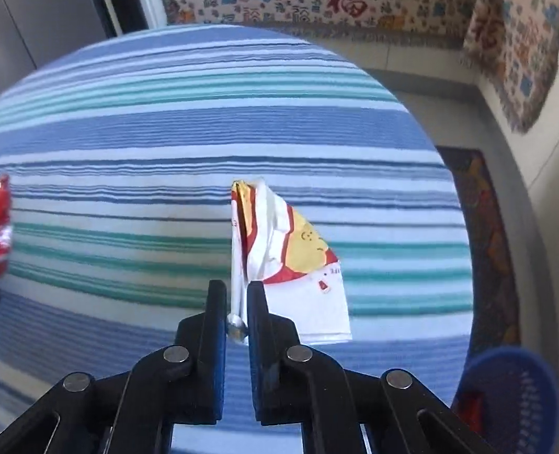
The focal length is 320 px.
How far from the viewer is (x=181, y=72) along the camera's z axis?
31.0cm

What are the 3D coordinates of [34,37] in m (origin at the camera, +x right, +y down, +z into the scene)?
(-0.874, -0.694, 0.766)

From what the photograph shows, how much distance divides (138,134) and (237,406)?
0.230 metres

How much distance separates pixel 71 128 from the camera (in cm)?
26.7

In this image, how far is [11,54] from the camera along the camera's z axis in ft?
2.669

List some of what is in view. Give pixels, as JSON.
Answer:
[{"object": "blue plastic basket", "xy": [513, 406]}]

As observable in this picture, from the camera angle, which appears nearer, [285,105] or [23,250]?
[23,250]

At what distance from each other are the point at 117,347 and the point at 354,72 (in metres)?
0.321

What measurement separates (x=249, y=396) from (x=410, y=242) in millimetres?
132

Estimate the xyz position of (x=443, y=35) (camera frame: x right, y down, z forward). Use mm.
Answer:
(518, -555, 753)

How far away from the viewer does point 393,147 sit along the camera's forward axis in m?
0.242

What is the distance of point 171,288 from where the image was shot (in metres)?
0.180

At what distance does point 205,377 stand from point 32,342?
164 mm

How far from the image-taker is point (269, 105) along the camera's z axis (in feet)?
0.886

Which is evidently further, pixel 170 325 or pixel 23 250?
pixel 23 250

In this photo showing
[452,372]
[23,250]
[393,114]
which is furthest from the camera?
[393,114]

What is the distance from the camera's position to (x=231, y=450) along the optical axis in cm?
13.2

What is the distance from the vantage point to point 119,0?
685mm
